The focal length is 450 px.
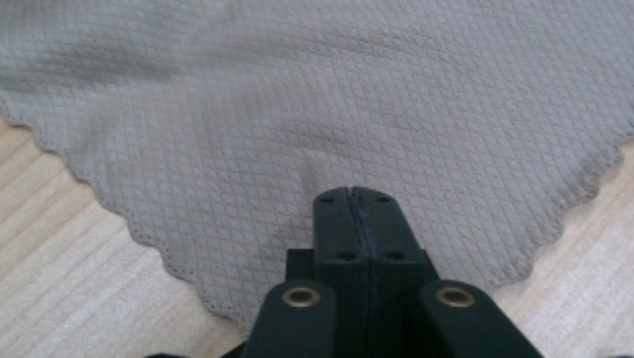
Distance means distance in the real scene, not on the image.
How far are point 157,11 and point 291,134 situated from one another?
0.063 m

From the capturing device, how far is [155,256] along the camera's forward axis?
0.112m

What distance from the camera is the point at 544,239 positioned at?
0.112 metres

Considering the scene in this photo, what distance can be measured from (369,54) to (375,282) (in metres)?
0.083

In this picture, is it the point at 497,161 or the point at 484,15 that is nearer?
the point at 497,161

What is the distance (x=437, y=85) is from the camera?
13.2cm

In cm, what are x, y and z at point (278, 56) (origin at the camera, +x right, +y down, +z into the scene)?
(-1.2, -3.7, 13.6)

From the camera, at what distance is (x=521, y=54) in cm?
13.6

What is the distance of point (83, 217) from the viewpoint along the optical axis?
116mm

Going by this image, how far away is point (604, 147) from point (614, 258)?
0.031m

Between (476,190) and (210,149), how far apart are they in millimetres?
72

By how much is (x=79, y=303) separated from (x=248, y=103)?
0.069 metres

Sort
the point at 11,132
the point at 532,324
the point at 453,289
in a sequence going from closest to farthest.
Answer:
the point at 453,289, the point at 532,324, the point at 11,132

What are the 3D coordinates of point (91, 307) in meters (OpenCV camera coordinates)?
(-0.055, 0.032, 0.106)

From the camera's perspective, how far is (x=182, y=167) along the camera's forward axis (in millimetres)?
121

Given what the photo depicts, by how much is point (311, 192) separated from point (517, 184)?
5.4 centimetres

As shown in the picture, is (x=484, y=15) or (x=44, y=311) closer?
(x=44, y=311)

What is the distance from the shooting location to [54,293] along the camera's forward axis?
0.108 metres

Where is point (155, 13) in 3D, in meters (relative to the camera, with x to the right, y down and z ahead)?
(-0.052, -0.053, 0.143)

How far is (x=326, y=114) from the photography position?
0.420 feet

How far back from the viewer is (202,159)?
0.401 feet

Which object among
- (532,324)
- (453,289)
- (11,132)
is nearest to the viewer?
(453,289)
